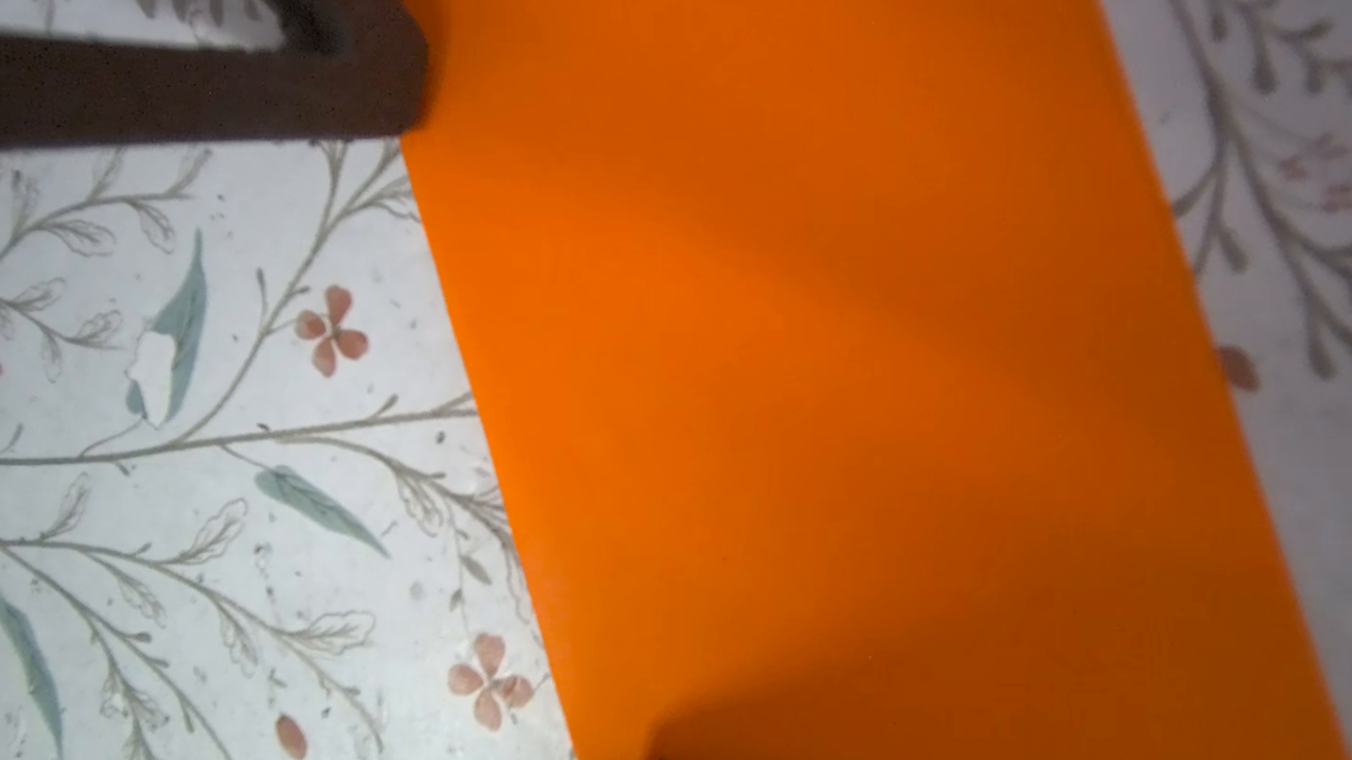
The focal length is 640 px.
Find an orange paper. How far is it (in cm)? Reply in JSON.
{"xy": [910, 586], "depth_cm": 8.8}
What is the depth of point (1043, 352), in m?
0.08
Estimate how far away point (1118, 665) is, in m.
0.08
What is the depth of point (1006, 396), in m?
0.08
